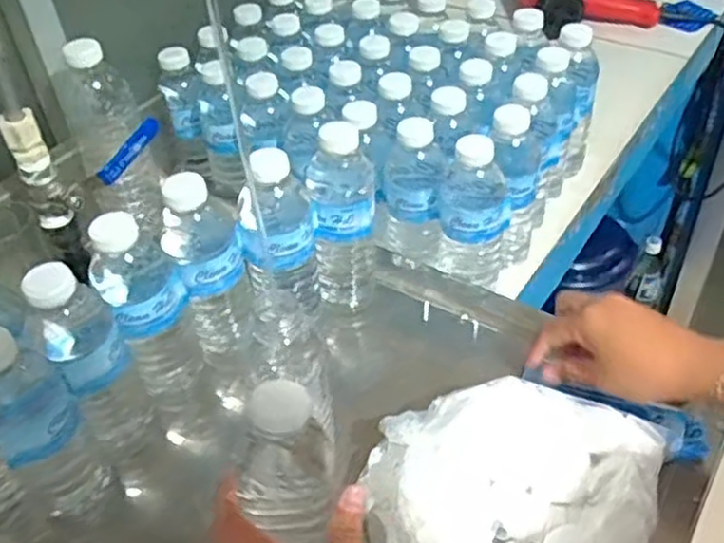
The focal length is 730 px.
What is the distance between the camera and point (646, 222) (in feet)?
5.01

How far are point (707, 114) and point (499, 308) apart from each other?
87.4cm

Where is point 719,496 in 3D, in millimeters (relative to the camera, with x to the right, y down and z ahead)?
(671, 423, 1370)

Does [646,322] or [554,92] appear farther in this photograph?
[554,92]

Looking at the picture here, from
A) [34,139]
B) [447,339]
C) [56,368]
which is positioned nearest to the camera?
[56,368]

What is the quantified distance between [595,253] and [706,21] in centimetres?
49.7

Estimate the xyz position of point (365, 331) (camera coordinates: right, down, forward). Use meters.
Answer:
(0.003, 0.055, 0.666)

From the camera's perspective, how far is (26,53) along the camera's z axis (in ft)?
2.26

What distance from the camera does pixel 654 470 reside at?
47.4 centimetres

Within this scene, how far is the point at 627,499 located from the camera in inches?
18.05

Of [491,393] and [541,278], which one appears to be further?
[541,278]

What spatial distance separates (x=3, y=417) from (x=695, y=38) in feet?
3.35

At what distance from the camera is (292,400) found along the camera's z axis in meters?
0.39

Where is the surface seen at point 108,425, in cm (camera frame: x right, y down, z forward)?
(-19.4, 11.8, 56.0)

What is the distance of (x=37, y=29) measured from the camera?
66.7cm

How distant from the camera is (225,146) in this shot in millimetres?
771

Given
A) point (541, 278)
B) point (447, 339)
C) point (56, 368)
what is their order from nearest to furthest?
point (56, 368)
point (447, 339)
point (541, 278)

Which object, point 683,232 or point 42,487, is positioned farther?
point 683,232

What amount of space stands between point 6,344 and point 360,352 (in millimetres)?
321

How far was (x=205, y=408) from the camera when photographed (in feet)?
2.07

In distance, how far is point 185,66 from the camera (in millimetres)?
773

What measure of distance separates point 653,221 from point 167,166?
1091 millimetres

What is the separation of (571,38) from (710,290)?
1551mm
